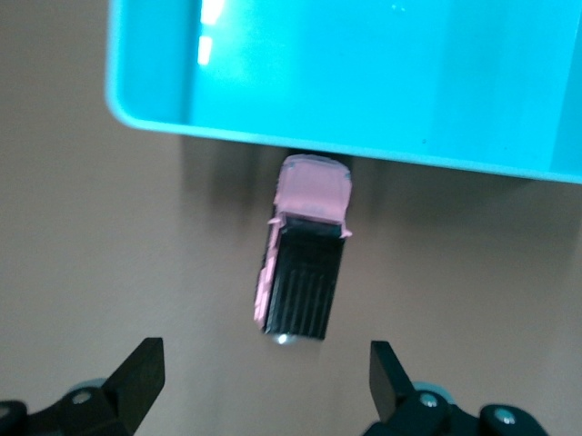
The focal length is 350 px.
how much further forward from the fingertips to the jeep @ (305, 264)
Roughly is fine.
7 centimeters
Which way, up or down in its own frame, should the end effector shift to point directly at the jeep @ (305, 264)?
up
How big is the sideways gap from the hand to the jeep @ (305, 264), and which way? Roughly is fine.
2 centimeters to the right
